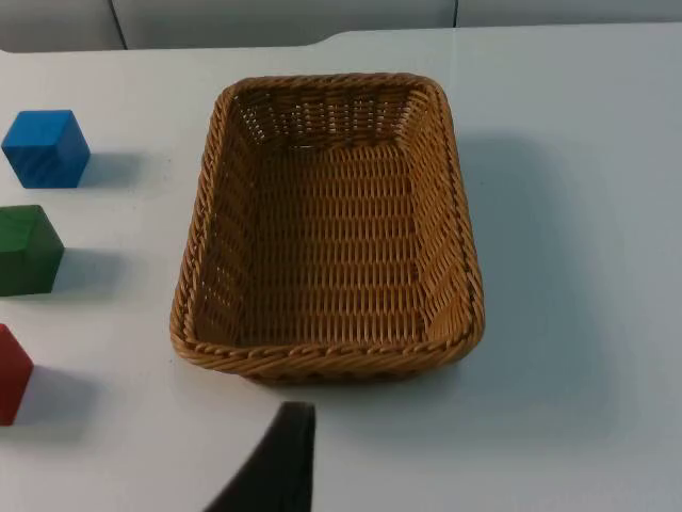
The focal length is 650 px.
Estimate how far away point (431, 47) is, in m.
0.736
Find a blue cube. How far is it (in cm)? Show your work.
Pixel: (46, 147)
Opposite edges: (45, 111), (45, 188)
Apparent size = 188 − 111 = 77 px
Physical size ≈ 6.9 cm
Distance = focal length × physical size / apparent size = 650 × 6.9 / 77 = 58.2 cm
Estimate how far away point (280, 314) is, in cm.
49.0
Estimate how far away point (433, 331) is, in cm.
46.4
